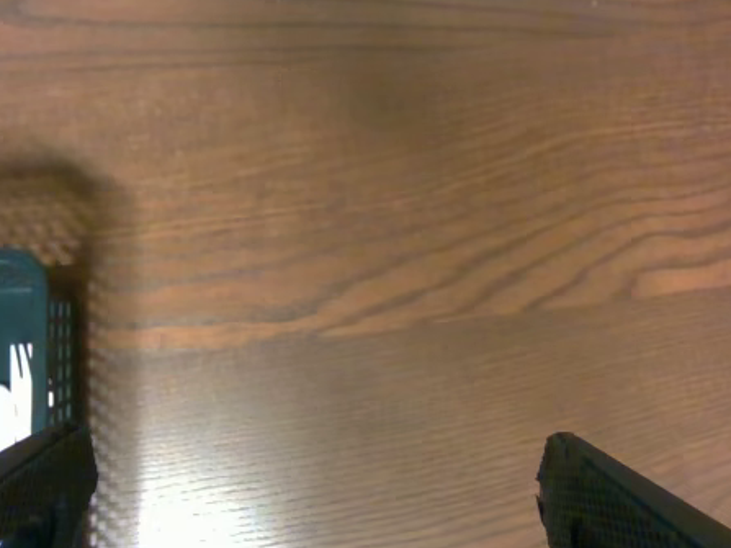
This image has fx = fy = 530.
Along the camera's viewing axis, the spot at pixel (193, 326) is 34 cm out.
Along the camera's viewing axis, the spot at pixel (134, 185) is 34 cm out.
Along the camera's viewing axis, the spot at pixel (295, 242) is 36 cm out.
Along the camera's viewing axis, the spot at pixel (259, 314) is 35 cm out.
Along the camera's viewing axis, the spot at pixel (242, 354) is 34 cm out.
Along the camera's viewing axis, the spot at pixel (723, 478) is 39 cm out.
